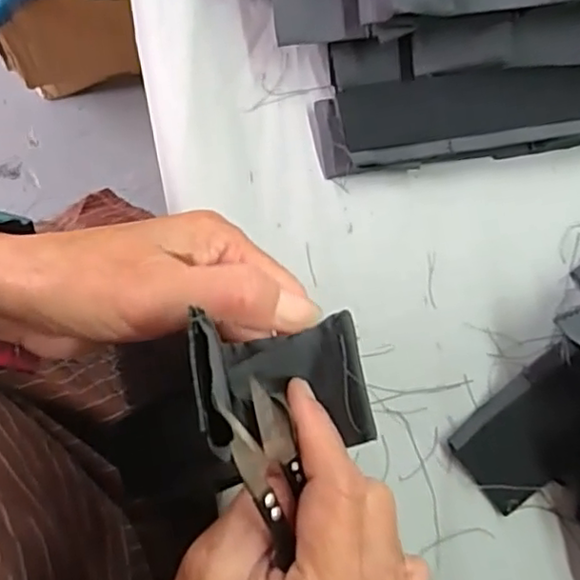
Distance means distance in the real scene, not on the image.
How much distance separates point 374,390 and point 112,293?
0.171m

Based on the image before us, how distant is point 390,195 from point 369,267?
0.043m

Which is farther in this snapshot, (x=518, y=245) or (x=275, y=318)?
(x=518, y=245)

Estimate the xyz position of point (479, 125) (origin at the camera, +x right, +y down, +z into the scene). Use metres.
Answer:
(0.103, -0.092, 0.351)

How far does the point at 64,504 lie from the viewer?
0.336 metres

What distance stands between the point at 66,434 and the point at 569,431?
0.273 m

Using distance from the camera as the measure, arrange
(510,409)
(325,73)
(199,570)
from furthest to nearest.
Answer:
(325,73)
(510,409)
(199,570)

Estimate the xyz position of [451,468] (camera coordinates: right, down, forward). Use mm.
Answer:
(80, 87, 331)

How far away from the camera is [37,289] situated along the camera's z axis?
0.215 meters

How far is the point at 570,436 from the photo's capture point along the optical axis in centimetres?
32.9

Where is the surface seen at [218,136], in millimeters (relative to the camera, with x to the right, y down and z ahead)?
(-41, -88, 355)

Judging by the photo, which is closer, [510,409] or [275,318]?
[275,318]

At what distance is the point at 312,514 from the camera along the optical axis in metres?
0.198

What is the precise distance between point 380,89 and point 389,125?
23 millimetres

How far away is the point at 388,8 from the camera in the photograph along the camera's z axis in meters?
0.325

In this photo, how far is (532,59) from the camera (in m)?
0.358

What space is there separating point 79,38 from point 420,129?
76.6 centimetres

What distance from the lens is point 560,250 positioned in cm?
36.1

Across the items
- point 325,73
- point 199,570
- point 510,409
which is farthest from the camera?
point 325,73

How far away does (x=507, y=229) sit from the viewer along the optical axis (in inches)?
14.26

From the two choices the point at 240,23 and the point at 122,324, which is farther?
the point at 240,23

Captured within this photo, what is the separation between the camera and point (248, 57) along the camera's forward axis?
367 millimetres

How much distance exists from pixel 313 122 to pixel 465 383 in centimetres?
16.4
